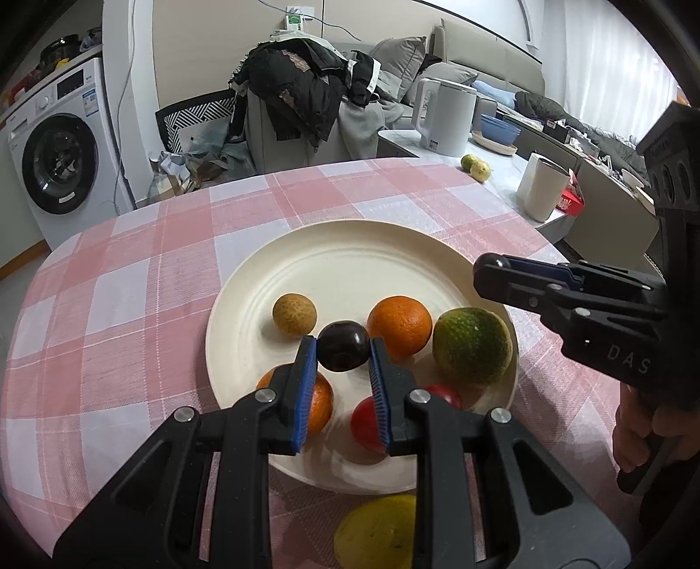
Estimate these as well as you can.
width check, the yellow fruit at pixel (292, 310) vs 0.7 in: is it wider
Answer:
yes
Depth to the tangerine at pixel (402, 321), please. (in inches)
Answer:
7 in
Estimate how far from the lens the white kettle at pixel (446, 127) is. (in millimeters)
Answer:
762 mm
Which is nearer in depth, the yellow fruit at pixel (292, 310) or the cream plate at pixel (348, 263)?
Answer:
the yellow fruit
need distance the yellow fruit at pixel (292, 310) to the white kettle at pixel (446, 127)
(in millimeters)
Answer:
868 mm
